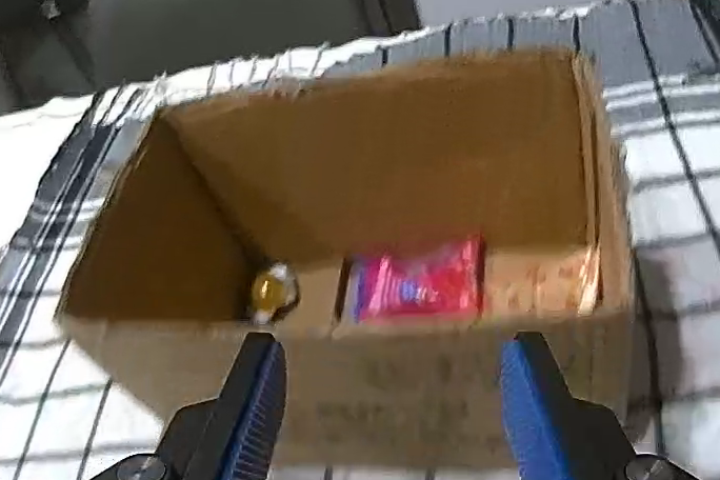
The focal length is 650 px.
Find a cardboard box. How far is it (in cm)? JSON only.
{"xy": [497, 145], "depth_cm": 33.4}
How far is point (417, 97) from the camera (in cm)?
31.9
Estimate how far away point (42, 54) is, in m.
1.82
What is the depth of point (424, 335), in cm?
20.4
